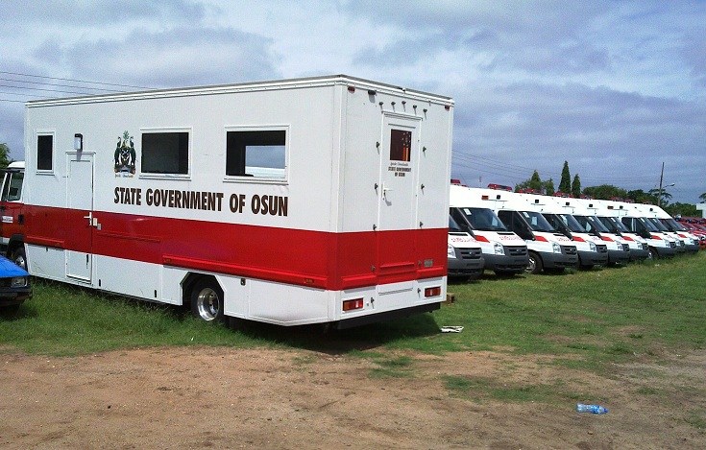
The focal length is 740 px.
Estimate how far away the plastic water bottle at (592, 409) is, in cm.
752.3
